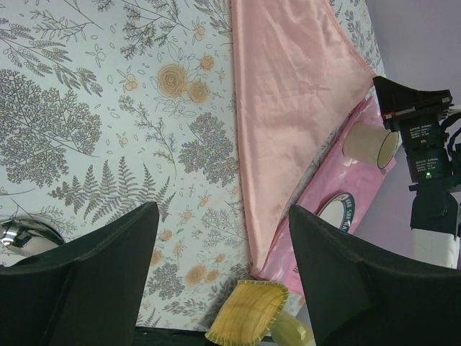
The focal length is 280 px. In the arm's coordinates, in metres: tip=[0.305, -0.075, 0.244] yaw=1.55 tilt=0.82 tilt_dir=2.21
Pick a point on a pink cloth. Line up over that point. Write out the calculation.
Pink cloth: pixel (301, 76)
Going straight down, the gripper lands at: (91, 129)
Gap right in the picture ≈ 0.346 m
Gap up in the picture ≈ 0.040 m
Picture right, in the arm's axes = (cos(yaw), sin(yaw)) = (cos(1.55), sin(1.55)) = (0.021, 1.000)
Picture up, in the arm's axes = (-sin(yaw), cos(yaw)) = (-1.000, 0.021)
Move = gap right × picture right + gap up × picture up = 0.346 × (0.021, 1.000) + 0.040 × (-1.000, 0.021) = (-0.033, 0.347) m
Goal = tip + move = (0.305, -0.075) + (-0.033, 0.347) = (0.272, 0.272) m
Distance to move = √((-0.033)² + 0.347²) = 0.349 m
Lined up to begin with (within 0.02 m)? 0.349 ≥ 0.02, so no
